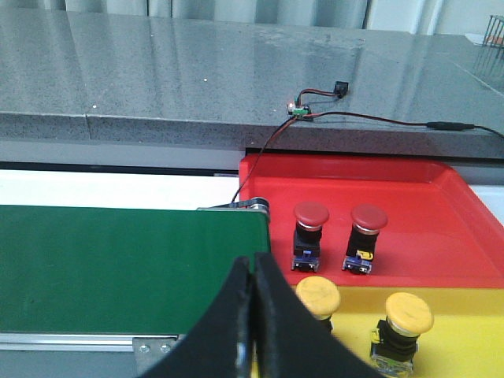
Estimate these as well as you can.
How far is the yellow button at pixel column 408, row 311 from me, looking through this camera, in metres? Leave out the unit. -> 0.317
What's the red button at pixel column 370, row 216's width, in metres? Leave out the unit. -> 0.036
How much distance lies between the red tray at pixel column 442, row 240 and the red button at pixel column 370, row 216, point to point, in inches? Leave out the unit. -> 6.3
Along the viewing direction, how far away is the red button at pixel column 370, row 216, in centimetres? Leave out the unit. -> 41.1
